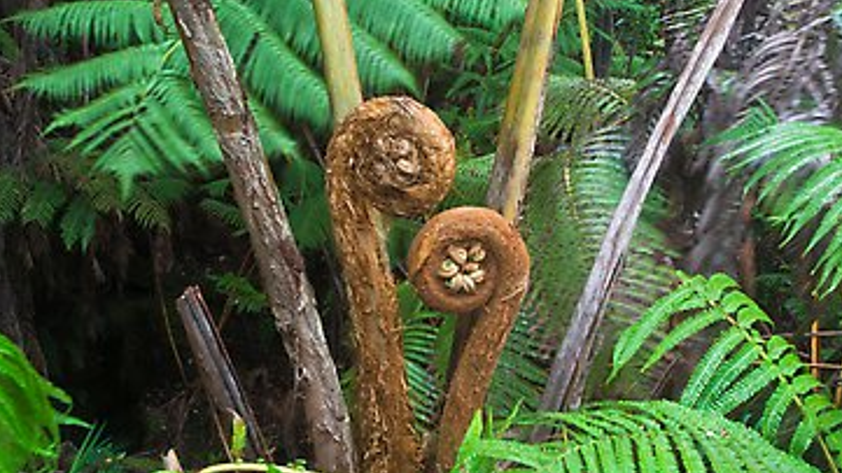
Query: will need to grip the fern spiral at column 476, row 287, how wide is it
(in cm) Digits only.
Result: 8.2
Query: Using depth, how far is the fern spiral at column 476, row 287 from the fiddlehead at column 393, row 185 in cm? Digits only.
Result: 11.8
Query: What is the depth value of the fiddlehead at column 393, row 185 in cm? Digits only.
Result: 100.9
